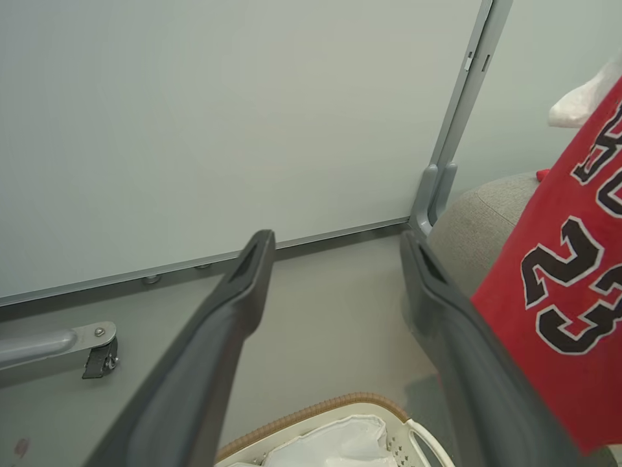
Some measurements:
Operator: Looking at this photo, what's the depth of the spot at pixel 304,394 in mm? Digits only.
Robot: 553
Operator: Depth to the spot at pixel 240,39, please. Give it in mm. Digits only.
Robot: 455
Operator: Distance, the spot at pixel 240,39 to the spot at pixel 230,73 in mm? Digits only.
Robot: 50
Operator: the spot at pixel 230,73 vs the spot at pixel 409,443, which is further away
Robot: spot at pixel 230,73
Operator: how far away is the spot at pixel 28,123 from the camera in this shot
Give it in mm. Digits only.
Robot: 418
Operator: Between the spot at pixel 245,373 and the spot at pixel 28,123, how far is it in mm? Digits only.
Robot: 500
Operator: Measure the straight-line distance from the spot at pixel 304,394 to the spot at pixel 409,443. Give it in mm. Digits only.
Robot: 217
